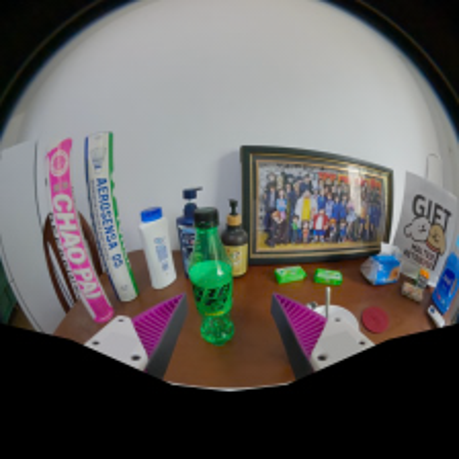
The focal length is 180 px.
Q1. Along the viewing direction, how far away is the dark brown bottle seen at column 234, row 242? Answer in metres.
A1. Its depth is about 0.444 m.

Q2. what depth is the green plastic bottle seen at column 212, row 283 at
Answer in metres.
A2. Depth: 0.222 m.

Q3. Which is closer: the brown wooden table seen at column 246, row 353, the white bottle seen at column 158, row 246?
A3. The brown wooden table is closer.

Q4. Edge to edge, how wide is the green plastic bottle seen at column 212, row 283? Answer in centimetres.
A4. About 5.8 cm across.

